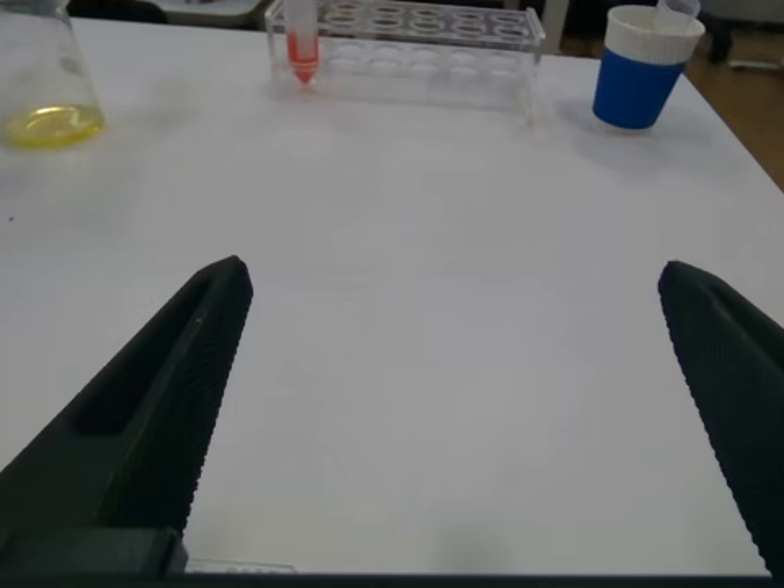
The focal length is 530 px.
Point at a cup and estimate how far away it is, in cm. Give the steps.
Pixel: (645, 51)
Endpoints: (602, 61), (681, 74)
Span in pixels = √((681 − 602)² + (74 − 61)²) = 80 px
Real span ≈ 6.6 cm
Distance = focal length × real span / span in pixels = 530 × 6.6 / 80 = 43.7 cm
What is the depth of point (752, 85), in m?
2.542
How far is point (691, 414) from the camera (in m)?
0.270
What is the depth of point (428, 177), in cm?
41.4
